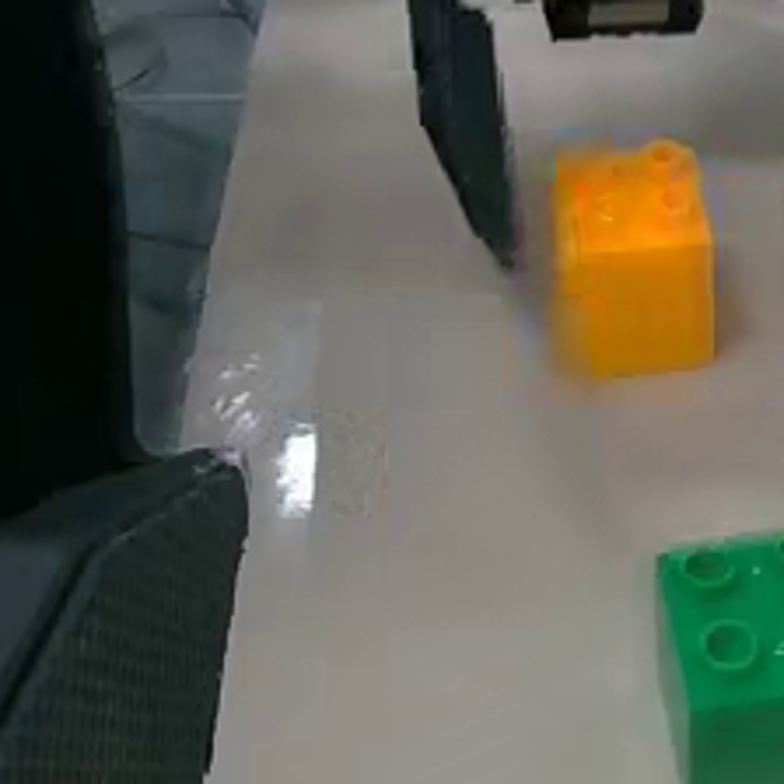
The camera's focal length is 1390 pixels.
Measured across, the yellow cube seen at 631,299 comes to 30 mm.
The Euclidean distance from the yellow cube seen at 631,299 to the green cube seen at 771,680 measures 96 mm.
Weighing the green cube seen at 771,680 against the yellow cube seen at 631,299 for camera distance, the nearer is the green cube.
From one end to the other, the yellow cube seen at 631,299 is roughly 45 mm.
